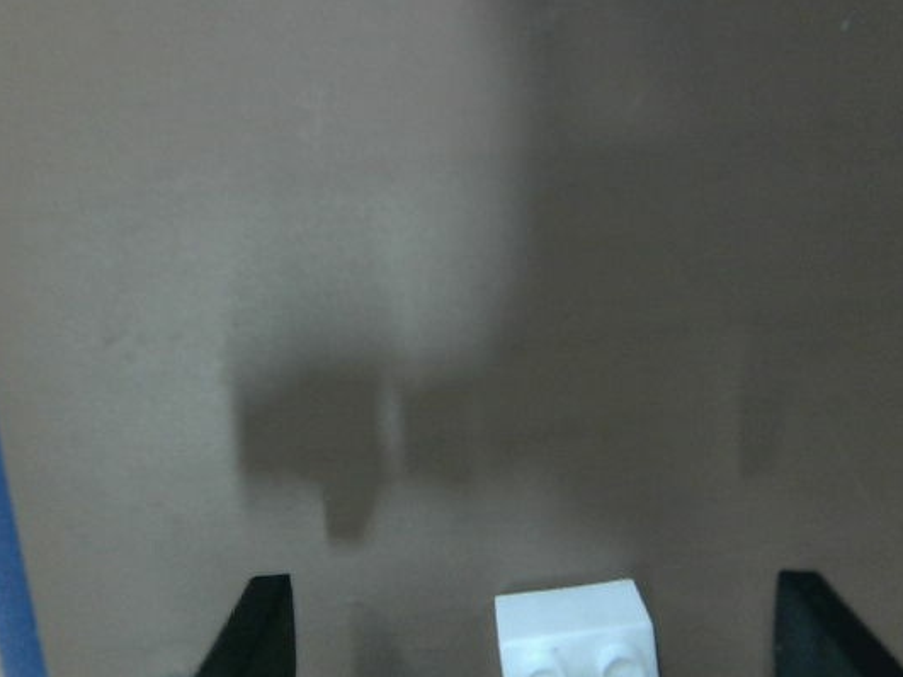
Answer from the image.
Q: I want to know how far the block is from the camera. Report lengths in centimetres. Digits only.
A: 16.2
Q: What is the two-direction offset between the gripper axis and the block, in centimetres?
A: right by 0.8, down by 1.4
